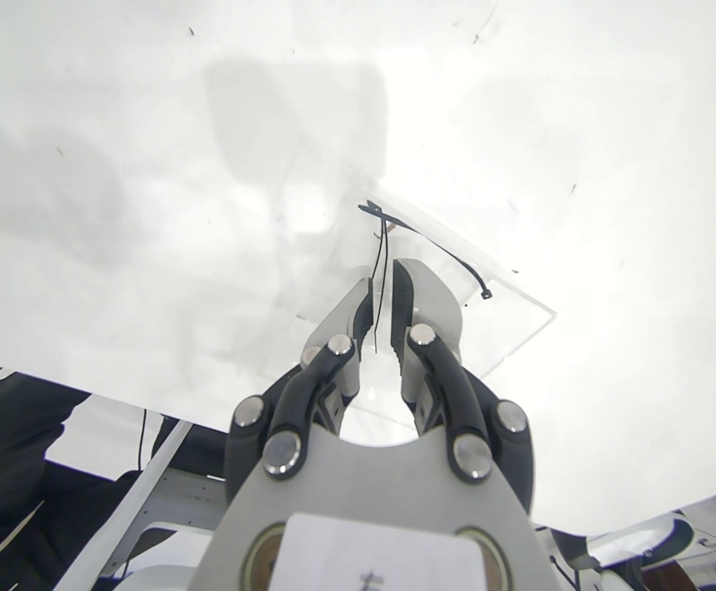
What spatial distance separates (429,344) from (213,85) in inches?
4.93

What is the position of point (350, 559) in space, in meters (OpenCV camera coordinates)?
(-0.005, 0.051, 0.045)

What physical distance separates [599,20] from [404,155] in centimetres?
8.3

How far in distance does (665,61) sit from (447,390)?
0.501ft

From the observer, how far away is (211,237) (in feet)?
0.407

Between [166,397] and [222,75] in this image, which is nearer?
[222,75]

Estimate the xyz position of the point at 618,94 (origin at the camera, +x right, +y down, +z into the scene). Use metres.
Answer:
(0.098, -0.075, 0.102)

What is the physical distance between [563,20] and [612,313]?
156mm

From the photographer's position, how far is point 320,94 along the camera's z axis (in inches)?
3.87

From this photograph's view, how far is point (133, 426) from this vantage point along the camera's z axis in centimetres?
124.8

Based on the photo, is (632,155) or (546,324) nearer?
(632,155)

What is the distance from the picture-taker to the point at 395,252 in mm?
132

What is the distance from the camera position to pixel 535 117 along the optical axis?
0.345 ft

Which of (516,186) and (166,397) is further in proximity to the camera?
(166,397)

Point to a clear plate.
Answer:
[503,329]

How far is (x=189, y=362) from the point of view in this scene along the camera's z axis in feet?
0.539

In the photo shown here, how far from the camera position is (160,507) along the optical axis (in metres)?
0.469

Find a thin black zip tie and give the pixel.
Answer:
(380, 301)

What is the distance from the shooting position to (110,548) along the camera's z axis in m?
0.308
